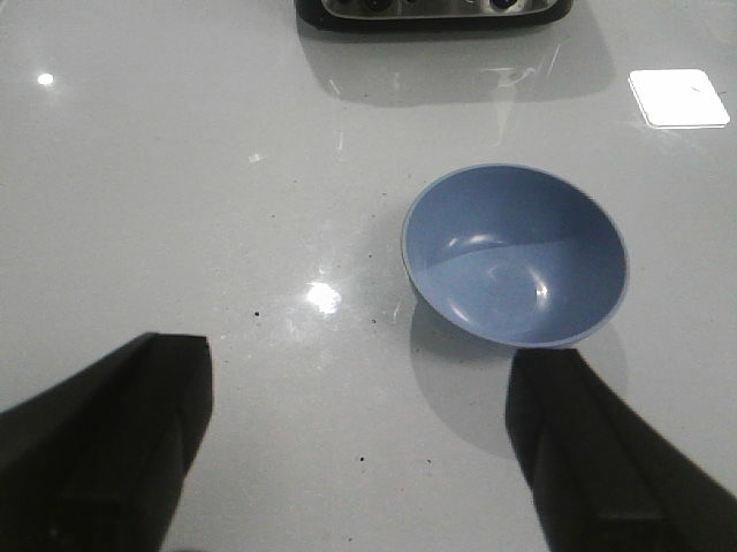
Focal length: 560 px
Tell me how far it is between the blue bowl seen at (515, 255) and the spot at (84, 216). about 31.6 centimeters
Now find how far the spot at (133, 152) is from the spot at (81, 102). about 8.5 centimeters
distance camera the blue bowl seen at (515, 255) about 39.6 centimeters
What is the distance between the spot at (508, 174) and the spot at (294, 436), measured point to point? about 21.7 centimeters
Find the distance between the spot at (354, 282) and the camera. about 39.1 centimeters
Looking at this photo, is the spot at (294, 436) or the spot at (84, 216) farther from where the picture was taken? the spot at (84, 216)
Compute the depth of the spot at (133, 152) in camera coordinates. about 46.1 centimeters
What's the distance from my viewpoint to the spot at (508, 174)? about 38.2 centimeters
